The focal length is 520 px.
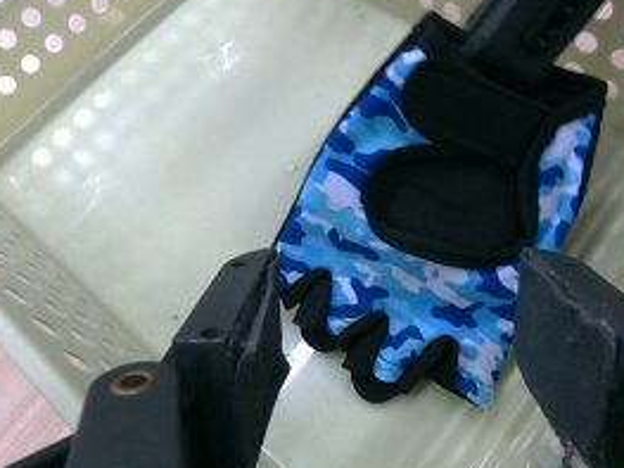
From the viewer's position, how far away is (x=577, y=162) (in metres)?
0.144

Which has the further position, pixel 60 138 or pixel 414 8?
pixel 60 138

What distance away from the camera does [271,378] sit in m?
0.091

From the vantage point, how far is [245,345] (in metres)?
0.077

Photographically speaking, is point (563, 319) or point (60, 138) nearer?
point (563, 319)

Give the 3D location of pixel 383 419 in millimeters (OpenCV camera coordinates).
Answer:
(26, 67, 183)

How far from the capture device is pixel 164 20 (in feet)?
0.937

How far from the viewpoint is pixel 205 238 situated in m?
0.227

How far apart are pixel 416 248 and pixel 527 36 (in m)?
0.069

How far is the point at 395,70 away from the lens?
151mm

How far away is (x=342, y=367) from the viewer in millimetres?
181

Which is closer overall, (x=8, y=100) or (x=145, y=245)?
(x=145, y=245)

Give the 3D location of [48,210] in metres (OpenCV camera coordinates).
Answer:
(-0.120, -0.011, 0.248)

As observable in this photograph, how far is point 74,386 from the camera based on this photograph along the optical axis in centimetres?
12.9

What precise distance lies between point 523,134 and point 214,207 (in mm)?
137

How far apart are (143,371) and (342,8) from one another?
9.50 inches

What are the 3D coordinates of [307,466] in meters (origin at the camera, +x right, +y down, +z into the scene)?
(-0.001, 0.082, 0.180)

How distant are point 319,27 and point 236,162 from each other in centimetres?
8.6

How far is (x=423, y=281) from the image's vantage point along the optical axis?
171 millimetres

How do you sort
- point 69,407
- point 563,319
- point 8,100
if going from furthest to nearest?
point 8,100
point 69,407
point 563,319

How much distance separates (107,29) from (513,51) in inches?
8.40

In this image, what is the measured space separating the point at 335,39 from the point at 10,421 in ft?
0.724

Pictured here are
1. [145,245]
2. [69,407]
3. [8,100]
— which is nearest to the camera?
[69,407]
